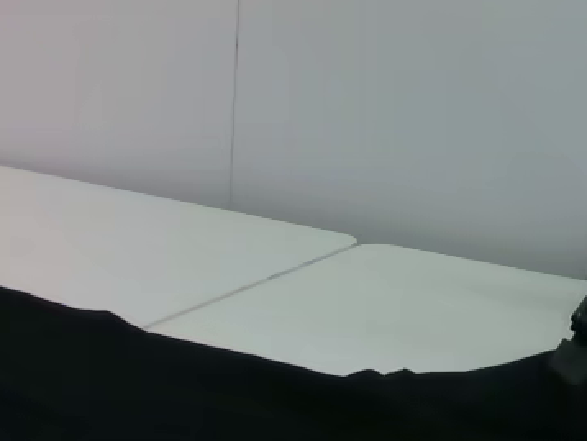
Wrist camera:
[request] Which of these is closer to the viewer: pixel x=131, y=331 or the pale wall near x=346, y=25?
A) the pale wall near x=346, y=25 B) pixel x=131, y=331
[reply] B
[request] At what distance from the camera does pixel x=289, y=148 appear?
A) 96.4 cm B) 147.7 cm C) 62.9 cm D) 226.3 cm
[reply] A
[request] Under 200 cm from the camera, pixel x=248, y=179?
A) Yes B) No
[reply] A
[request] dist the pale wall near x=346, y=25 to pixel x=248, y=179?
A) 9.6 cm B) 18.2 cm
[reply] B
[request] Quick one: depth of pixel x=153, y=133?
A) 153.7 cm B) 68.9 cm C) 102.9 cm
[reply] C
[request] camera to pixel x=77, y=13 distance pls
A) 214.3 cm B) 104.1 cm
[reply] B
